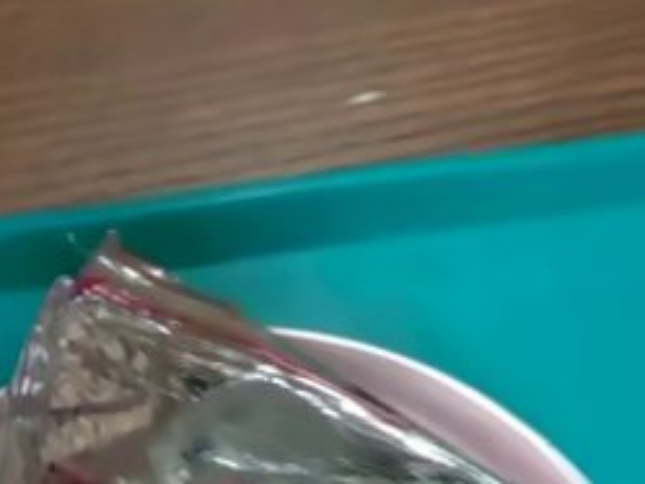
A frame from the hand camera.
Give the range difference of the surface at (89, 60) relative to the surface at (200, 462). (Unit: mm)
Just about 47 mm.
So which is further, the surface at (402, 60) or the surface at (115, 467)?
The surface at (402, 60) sits farther back.
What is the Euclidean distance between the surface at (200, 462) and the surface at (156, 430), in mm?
Close to 10 mm.
